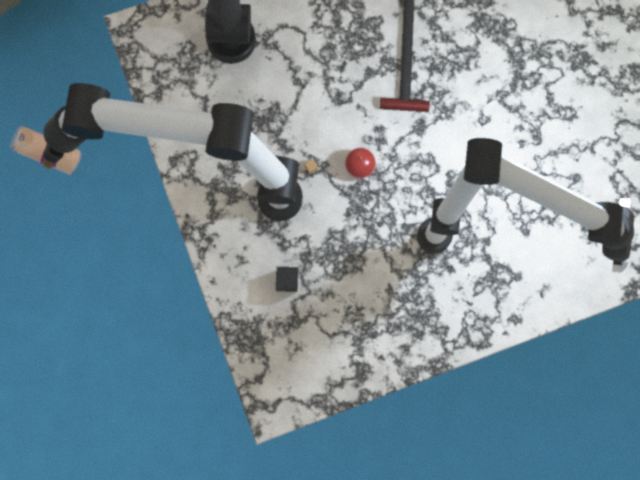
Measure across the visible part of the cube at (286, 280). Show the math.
Physical size ≈ 5.1 cm
Opposite edges: (286, 291), (287, 267)
Size in the image = √((287 - 286)² + (291 - 267)²) = 24 px
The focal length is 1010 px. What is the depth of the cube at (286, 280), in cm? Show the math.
Distance = focal length · physical size / size in the image = 1010 · 5.1 / 24 = 214.6 cm
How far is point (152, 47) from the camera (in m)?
2.299
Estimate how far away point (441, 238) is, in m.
2.130
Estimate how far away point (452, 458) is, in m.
2.749
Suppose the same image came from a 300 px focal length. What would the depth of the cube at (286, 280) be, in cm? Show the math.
Distance = focal length · physical size / size in the image = 300 · 5.1 / 24 = 63.8 cm
